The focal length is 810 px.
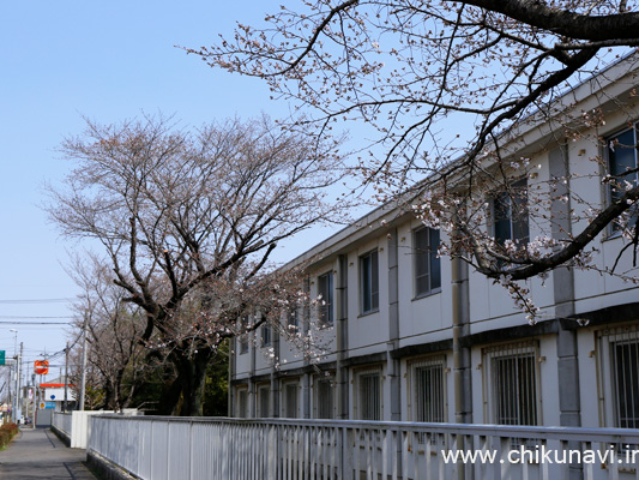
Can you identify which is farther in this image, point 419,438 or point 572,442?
point 419,438

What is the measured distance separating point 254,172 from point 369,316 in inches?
183

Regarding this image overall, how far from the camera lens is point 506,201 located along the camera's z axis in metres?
13.9

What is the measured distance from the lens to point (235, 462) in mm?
9621

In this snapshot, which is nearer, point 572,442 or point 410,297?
point 572,442

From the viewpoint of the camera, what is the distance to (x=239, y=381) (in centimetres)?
3345

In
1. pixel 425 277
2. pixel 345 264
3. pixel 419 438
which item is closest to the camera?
pixel 419 438

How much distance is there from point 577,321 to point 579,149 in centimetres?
265

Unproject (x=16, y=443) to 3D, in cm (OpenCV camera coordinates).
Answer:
(-1481, 993, 3974)

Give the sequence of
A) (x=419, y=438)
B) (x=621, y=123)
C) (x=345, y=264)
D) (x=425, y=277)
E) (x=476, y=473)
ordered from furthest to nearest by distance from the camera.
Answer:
(x=345, y=264)
(x=425, y=277)
(x=621, y=123)
(x=419, y=438)
(x=476, y=473)

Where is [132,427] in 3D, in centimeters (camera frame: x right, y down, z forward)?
(-388, 389, 1687)

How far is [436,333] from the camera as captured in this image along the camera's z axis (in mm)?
16741

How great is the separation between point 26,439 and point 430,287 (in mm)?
34565

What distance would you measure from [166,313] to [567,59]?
15407 mm

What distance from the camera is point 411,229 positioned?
17946 millimetres

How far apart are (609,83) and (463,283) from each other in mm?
5671

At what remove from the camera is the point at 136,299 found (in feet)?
66.9

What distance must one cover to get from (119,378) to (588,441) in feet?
112

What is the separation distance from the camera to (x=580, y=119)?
1057 centimetres

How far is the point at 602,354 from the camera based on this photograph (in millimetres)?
11766

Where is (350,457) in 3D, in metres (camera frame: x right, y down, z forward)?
(0.26, 1.82, 6.79)

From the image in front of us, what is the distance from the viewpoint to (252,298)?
2080cm
